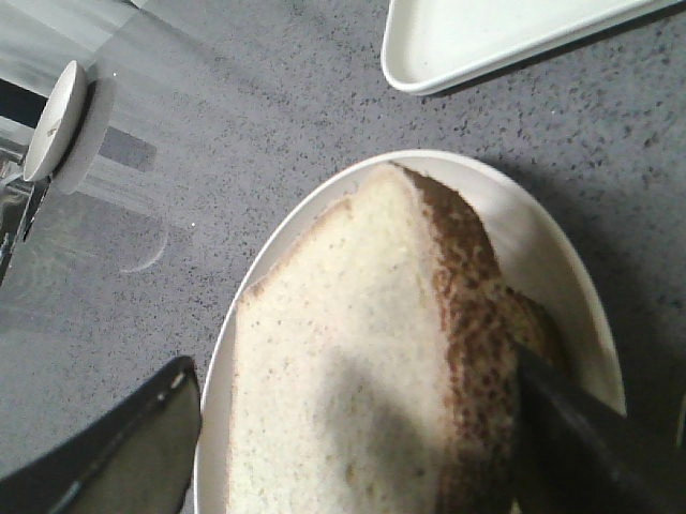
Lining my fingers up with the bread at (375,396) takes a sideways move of 0.4 cm right.
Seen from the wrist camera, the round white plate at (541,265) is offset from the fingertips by 5.7 cm right.
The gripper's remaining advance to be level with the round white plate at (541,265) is 5.0 cm.
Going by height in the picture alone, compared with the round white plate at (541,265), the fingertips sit lower.
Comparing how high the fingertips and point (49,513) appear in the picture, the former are higher.
